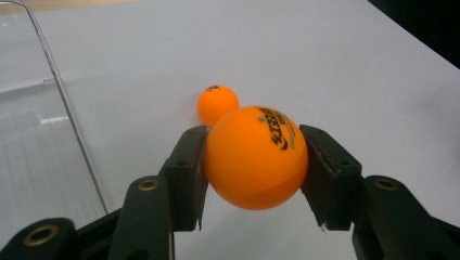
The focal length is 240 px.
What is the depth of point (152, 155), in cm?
20.4
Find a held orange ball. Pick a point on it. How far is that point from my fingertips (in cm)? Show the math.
Where the fingertips would meet: pixel (250, 145), depth ≈ 11.4 cm
Held orange ball: pixel (255, 157), depth ≈ 6.6 cm
Ahead = object depth − fingertip depth = 6.6 − 11.4 = -4.8 cm
Right of the fingertips ≈ -0.2 cm
Down from the fingertips ≈ 0.0 cm
Straight-line distance = √(ahead² + right² + down²) = √((-4.8)² + (-0.2)² + 0.0²) = 4.8 cm
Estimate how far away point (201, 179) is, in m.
0.080
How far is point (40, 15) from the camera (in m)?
0.259
